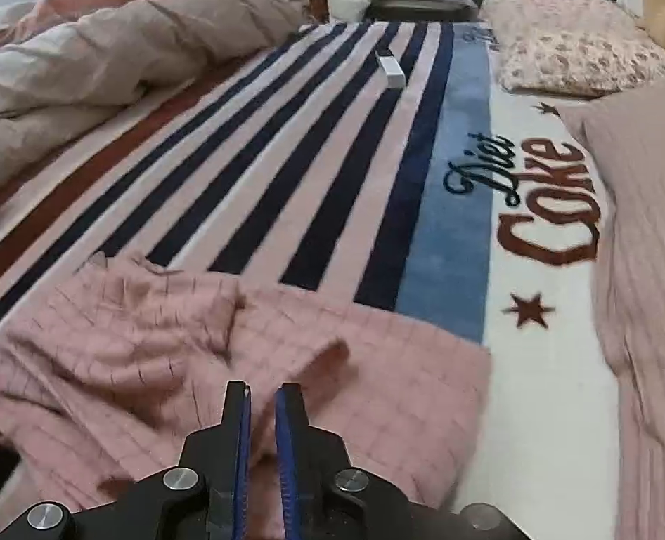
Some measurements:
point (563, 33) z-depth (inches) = 22.0
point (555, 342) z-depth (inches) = 10.5
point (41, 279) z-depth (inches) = 14.3
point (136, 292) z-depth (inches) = 10.5
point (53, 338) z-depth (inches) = 8.8
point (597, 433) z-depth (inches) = 8.3
